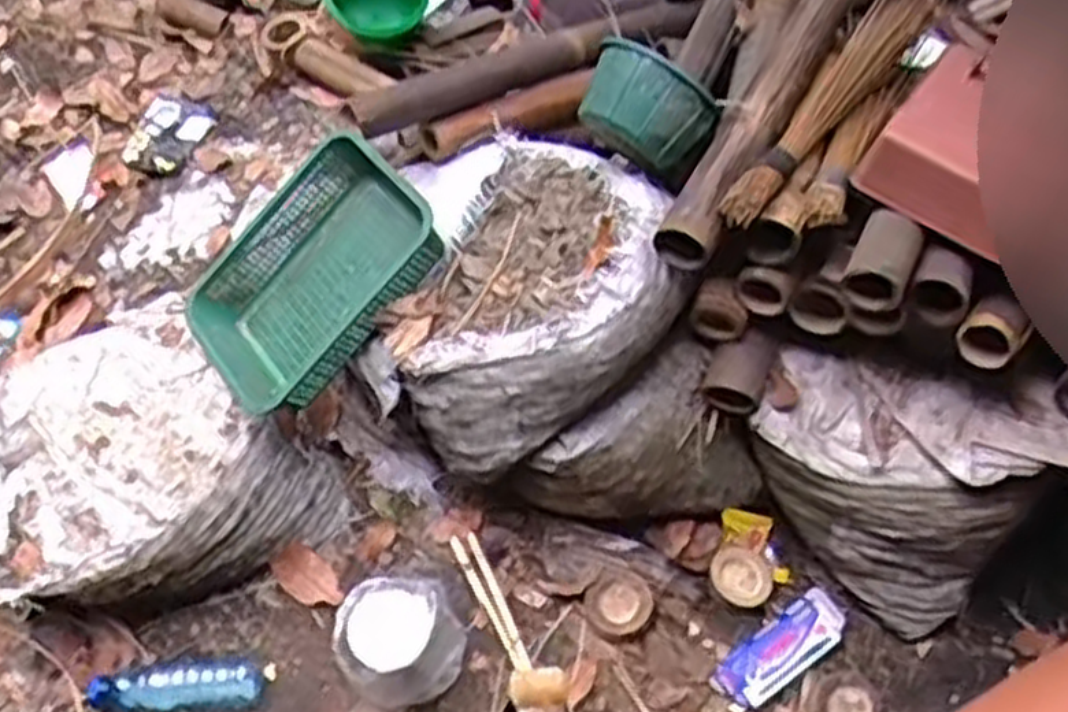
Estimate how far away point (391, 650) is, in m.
1.341
